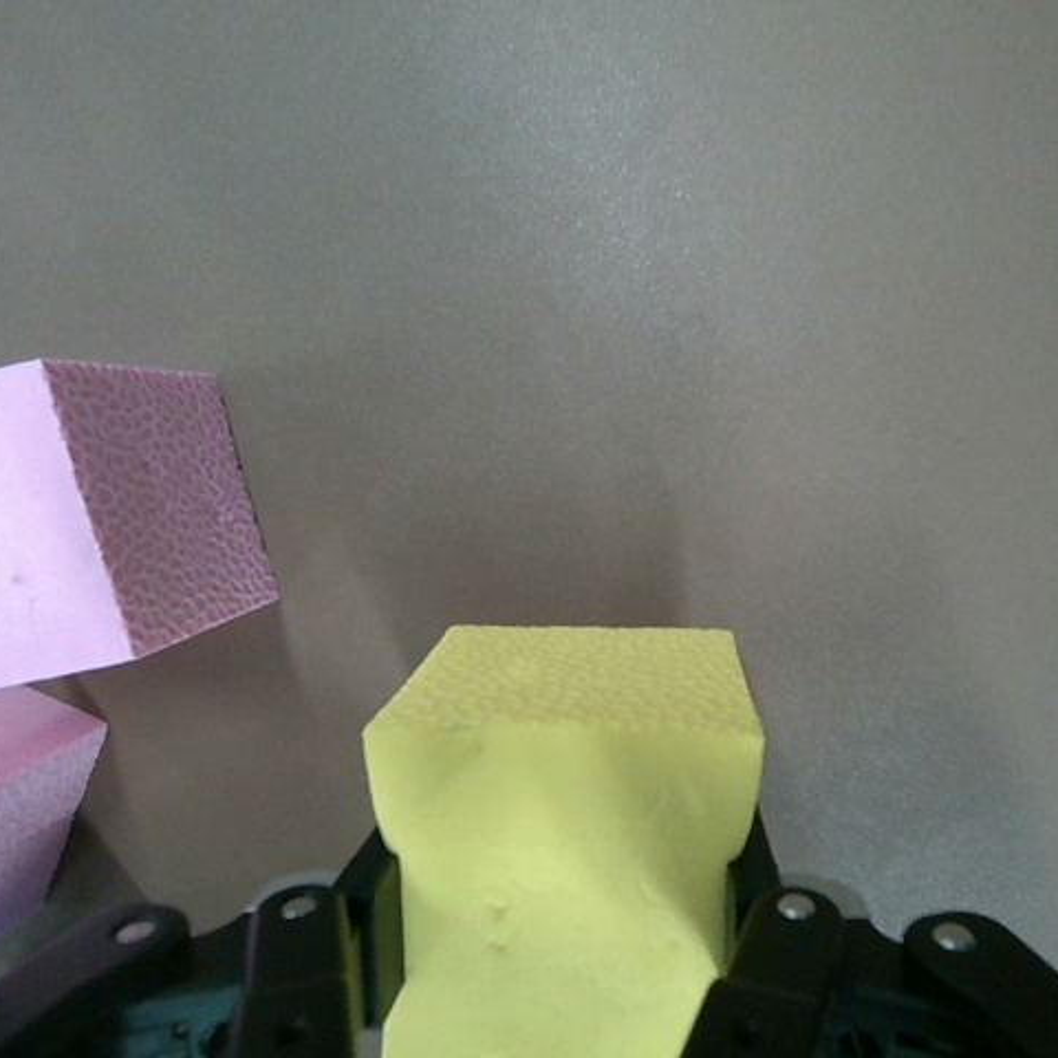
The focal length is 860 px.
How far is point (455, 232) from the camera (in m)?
0.207
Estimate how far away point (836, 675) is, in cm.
21.6
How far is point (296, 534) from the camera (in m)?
0.220
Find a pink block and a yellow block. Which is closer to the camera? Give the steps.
Pink block: at (89, 534), depth ≈ 16.2 cm
Yellow block: at (565, 772), depth ≈ 12.2 cm
Depths: 12.2 < 16.2
Closer: yellow block
